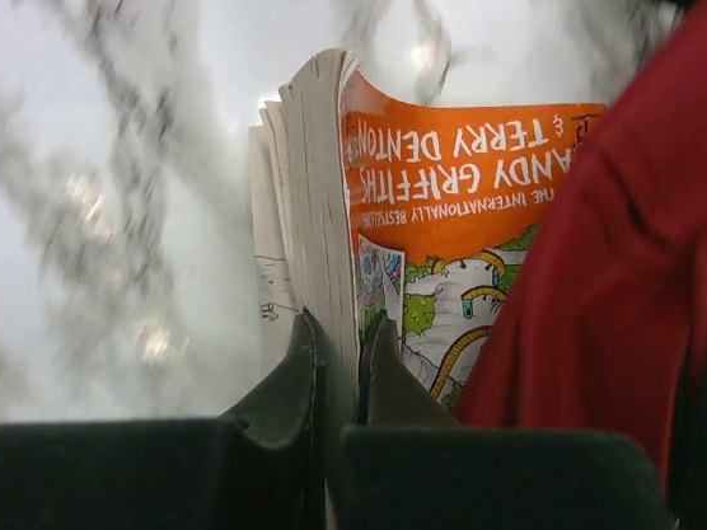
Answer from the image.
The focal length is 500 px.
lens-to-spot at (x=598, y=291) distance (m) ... 0.169
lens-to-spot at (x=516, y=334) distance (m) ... 0.165
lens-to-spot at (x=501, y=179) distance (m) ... 0.187
